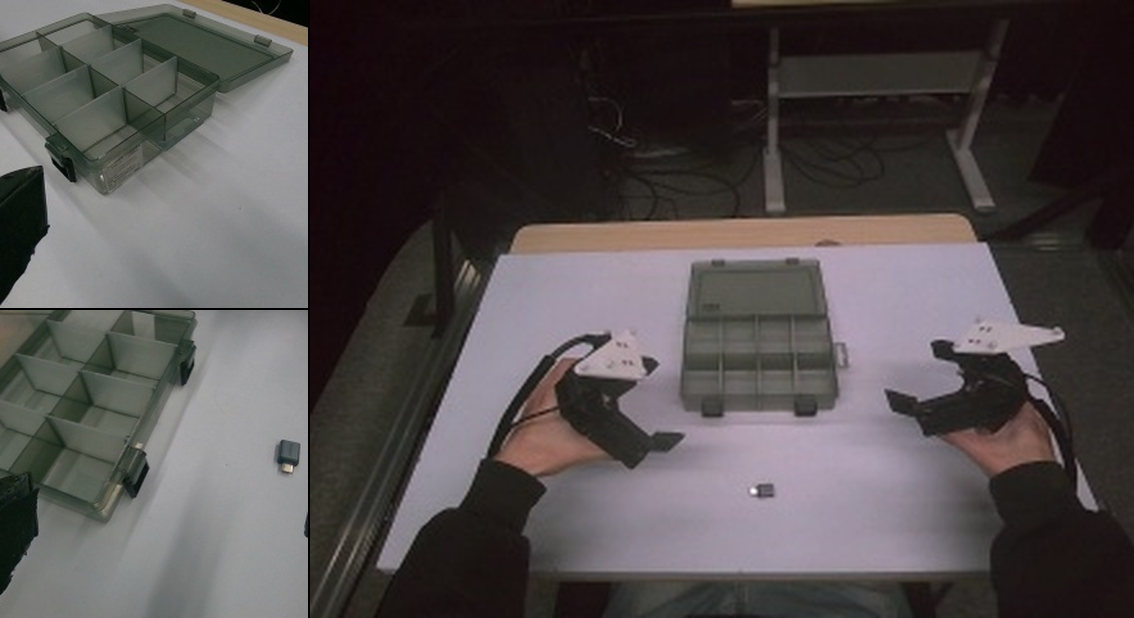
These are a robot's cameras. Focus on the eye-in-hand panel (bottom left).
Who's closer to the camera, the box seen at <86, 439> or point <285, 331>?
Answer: Looks like the box seen at <86, 439>.
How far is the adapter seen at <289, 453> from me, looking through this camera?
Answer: About 21.3 cm.
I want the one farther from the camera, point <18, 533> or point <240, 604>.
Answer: Point <240, 604> is more distant.
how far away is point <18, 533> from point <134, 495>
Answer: I'd say 12.6 cm.
